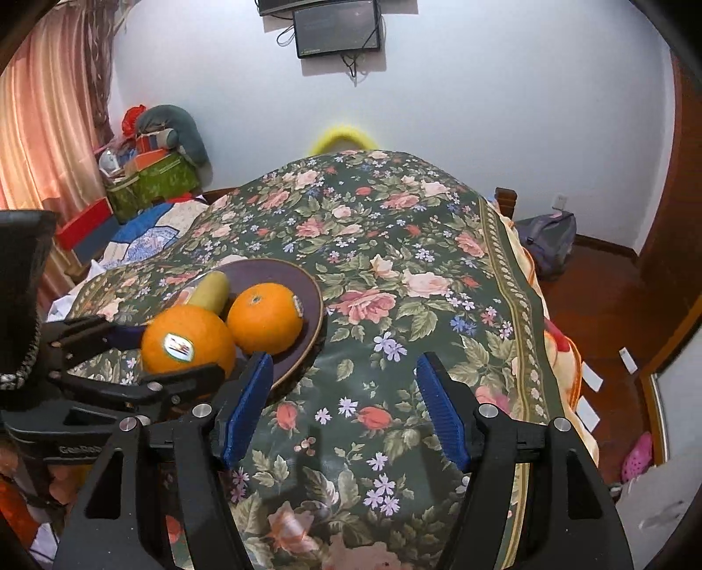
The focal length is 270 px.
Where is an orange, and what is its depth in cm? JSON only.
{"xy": [264, 319], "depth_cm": 19.6}
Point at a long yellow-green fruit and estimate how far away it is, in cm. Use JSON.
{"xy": [210, 293], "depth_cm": 24.5}
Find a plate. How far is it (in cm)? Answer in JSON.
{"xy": [245, 274], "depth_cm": 29.6}
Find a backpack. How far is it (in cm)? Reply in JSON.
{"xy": [547, 236], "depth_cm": 96.8}
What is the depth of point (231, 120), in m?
1.249
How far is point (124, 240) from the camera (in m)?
0.764
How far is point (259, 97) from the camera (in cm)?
113.8
